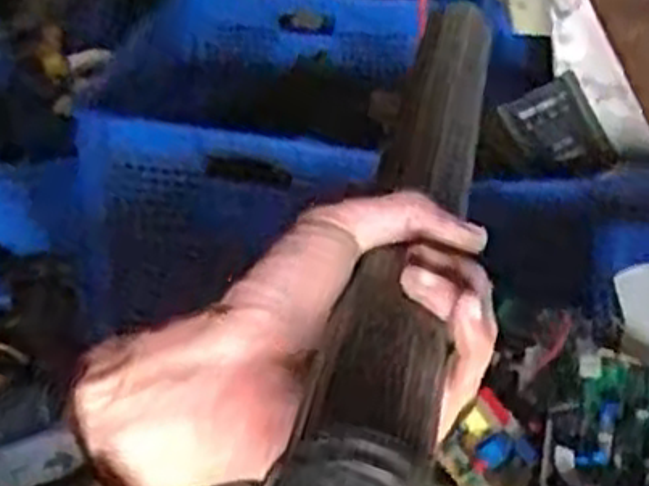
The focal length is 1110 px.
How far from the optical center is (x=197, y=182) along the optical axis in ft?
4.682

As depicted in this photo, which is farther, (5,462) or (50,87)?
(50,87)

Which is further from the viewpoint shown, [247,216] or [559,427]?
[247,216]

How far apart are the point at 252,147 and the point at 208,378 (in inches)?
39.37

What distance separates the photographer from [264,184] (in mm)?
1382

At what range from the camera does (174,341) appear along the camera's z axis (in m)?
0.395

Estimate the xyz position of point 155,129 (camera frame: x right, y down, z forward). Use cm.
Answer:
(-20.8, -14.1, 142.9)

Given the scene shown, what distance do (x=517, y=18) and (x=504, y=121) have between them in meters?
0.375

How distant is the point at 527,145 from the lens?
1.436 metres

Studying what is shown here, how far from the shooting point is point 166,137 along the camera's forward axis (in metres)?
1.418

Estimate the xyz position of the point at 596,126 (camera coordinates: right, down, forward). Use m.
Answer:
(0.339, -0.147, 1.367)

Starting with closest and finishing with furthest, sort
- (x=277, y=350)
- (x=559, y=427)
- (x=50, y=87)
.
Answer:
1. (x=277, y=350)
2. (x=559, y=427)
3. (x=50, y=87)

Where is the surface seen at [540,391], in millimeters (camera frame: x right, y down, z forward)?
(159, 110, 808)

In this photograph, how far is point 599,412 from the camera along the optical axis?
782 mm

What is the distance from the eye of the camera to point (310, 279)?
0.391 m

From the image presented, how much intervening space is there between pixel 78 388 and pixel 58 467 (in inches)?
1.09

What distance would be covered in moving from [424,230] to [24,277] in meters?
1.501

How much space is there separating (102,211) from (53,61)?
0.746 m

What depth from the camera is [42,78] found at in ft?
6.958

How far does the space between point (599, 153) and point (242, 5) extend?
0.922 meters

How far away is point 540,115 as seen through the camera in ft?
4.581

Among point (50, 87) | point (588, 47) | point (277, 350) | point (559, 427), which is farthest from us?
point (50, 87)
